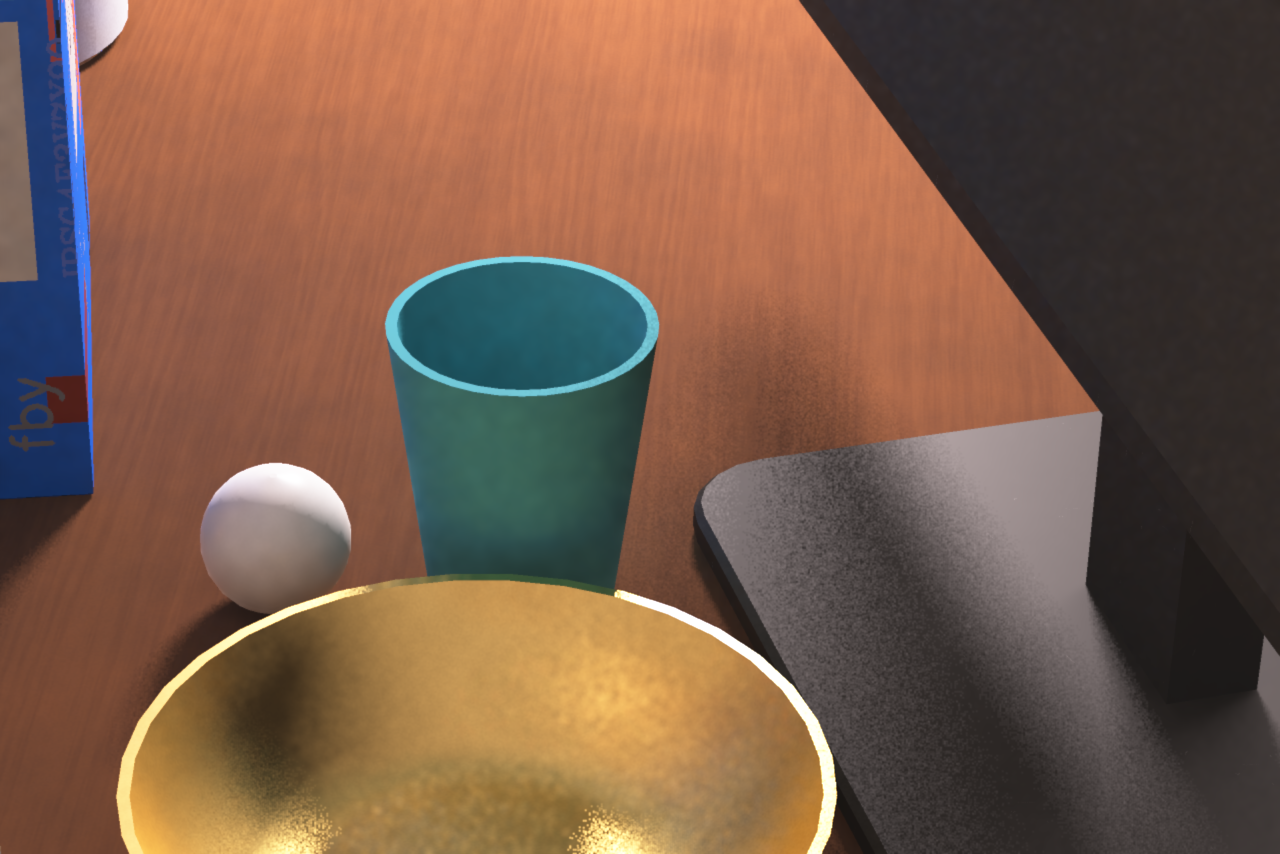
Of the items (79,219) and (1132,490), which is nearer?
(1132,490)

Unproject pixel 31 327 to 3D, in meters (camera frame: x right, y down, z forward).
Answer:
(-0.164, -0.027, 1.004)

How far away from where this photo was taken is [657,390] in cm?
108.7

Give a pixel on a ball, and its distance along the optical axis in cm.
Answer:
(275,538), 96.3 cm

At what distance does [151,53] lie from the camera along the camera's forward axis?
1266mm

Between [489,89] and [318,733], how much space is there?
1.237ft

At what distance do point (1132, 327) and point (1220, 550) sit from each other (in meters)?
0.065

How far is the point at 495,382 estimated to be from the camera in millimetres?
995

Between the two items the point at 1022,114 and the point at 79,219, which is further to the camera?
the point at 79,219

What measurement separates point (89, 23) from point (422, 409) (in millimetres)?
357

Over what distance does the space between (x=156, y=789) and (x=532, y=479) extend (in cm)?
13.0

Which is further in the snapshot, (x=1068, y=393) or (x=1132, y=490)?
(x=1068, y=393)

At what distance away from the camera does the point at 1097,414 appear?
106.1 centimetres

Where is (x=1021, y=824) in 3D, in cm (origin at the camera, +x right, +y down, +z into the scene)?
(9.2, 9.6, 90.2)

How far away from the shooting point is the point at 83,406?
1019mm

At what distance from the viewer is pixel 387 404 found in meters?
1.078

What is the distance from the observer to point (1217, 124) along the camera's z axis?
2.757 ft

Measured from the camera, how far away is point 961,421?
1.076 metres
